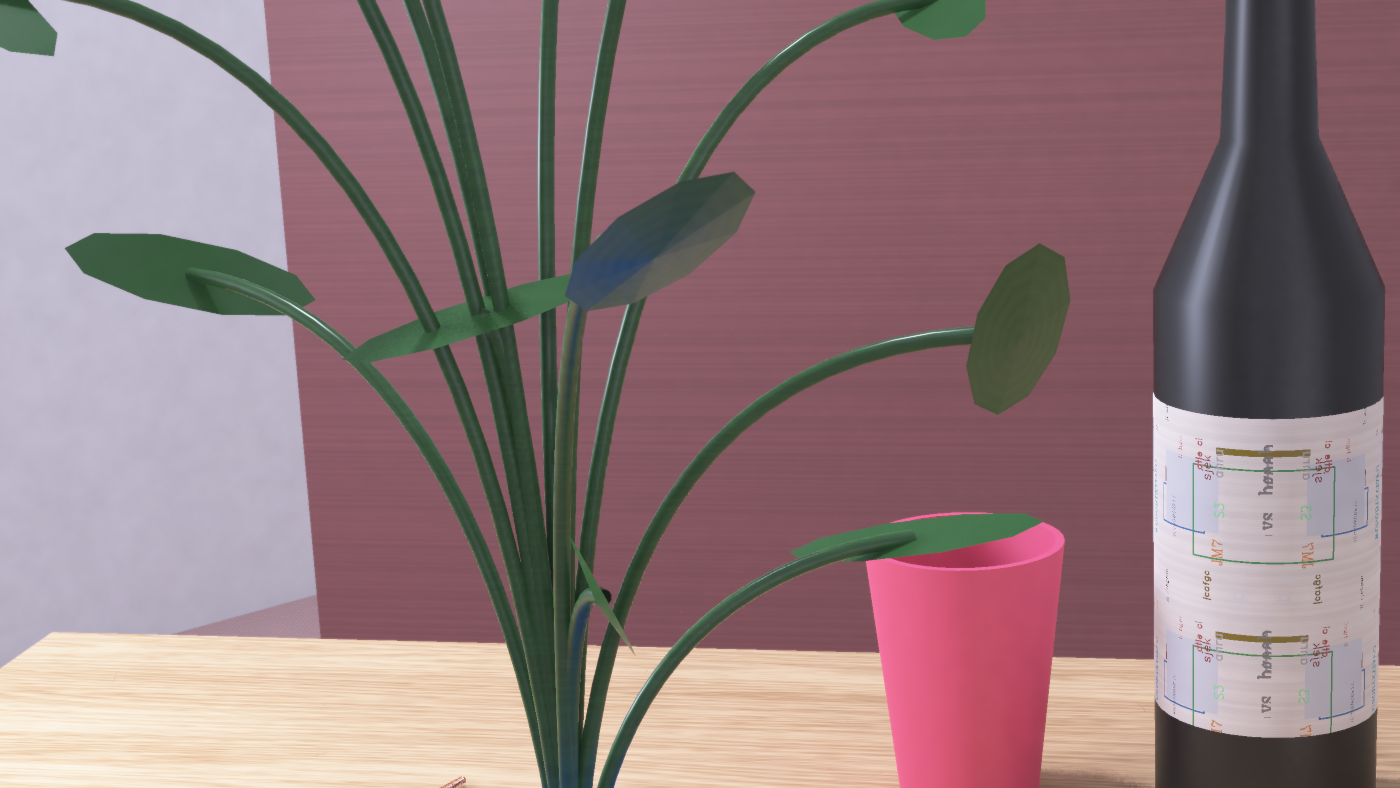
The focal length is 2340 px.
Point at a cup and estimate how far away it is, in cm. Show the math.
Position in the image: (969, 658)
Endpoints: (884, 678), (1052, 653)
Size in the image = √((1052 − 884)² + (678 − 653)²) = 170 px
Physical size ≈ 6.0 cm
Distance = focal length × physical size ÷ size in the image = 2340 × 6.0 ÷ 170 = 82.6 cm
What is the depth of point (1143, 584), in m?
1.327
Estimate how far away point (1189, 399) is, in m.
0.772
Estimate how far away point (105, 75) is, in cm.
365.8
